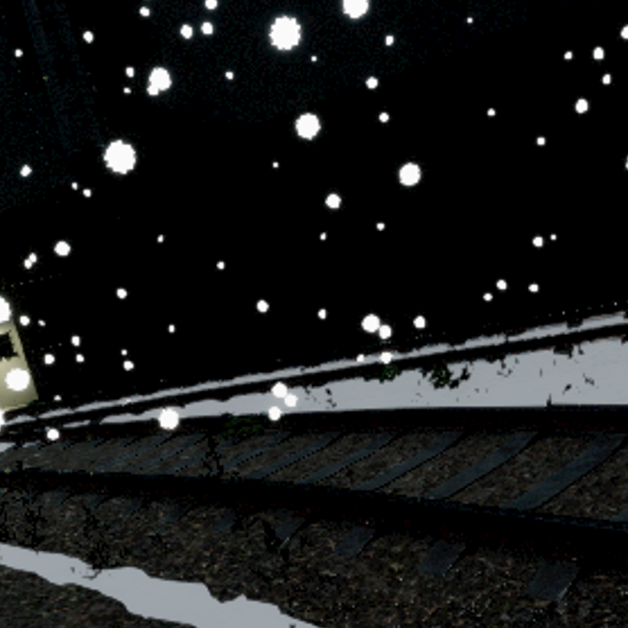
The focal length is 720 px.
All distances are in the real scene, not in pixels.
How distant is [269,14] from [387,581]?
44.9 ft

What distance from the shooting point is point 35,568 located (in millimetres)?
6040

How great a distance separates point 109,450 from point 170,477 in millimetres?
3745

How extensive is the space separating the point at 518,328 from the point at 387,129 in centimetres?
508

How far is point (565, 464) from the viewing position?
17.8ft

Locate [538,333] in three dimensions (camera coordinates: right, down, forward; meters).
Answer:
(3.60, 0.38, 11.78)

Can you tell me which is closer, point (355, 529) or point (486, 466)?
point (355, 529)

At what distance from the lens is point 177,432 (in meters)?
9.91

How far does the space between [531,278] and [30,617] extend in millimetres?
11195

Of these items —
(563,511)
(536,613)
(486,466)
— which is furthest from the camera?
(486,466)

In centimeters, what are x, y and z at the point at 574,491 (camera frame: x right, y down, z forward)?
(179, 123, 486)

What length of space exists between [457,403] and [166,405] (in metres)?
5.57

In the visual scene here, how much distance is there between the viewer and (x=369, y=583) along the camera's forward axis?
418 centimetres

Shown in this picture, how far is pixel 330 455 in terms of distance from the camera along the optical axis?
7196mm

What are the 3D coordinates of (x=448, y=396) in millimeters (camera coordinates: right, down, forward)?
(1708, 1095, 9196)

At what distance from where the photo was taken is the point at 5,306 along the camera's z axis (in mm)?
4924

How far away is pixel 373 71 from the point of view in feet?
48.9

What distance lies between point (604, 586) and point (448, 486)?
2013 millimetres

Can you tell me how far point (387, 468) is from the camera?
6321mm

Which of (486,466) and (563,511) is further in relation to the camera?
(486,466)

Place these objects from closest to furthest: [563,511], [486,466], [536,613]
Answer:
[536,613]
[563,511]
[486,466]

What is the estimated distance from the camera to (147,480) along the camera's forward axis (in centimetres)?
695
